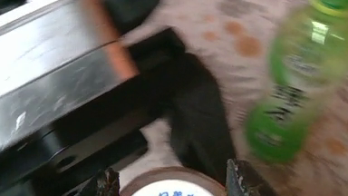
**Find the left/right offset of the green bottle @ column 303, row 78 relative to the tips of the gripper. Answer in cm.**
10.5 cm right

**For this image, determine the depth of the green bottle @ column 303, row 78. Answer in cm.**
27.2 cm

